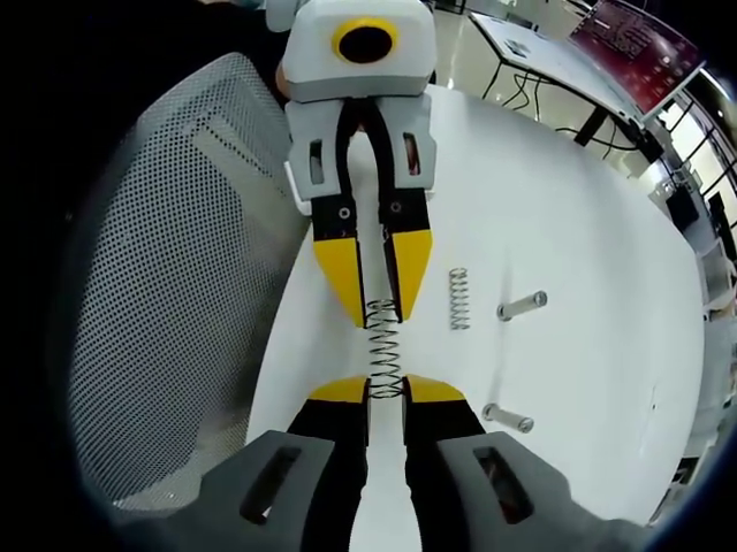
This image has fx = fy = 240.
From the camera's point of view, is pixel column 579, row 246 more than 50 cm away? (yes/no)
No.
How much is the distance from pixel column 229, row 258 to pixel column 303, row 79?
15.3 cm.
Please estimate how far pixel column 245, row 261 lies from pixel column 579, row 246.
37.5 cm.
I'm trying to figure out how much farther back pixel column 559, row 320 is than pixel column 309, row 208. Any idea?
8.0 cm.
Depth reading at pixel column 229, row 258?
17.9 cm.
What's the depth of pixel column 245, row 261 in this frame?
19.6 cm.
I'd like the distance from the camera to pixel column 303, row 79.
8.3 cm.
